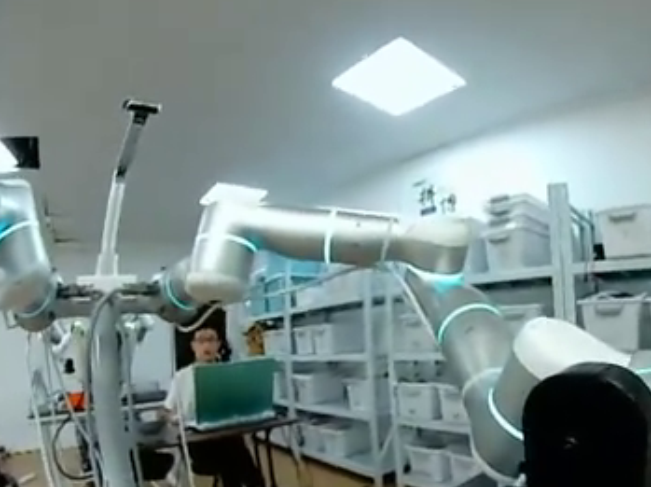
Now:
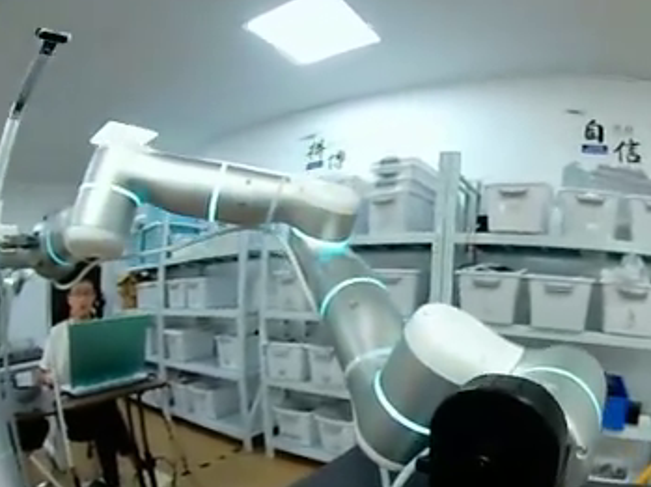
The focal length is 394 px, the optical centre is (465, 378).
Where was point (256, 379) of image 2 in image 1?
[387, 420]
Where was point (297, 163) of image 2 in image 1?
[410, 210]
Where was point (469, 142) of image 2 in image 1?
[574, 172]
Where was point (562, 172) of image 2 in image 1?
out of view
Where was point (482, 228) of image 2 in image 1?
[599, 257]
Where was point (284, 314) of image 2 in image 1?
[413, 355]
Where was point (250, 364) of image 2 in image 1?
[381, 405]
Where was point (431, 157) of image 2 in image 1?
[540, 191]
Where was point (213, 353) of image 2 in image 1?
[343, 396]
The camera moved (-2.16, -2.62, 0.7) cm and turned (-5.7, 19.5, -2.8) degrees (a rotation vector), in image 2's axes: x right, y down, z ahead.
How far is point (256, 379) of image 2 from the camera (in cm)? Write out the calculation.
Match in image 1: (387, 420)
Lens distortion: too large to triangulate
Depth by eye ≈ 235.2 cm
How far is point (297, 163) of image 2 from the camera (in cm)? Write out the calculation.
Match in image 1: (410, 210)
Lens distortion: too large to triangulate
Depth by eye ≈ 252.3 cm
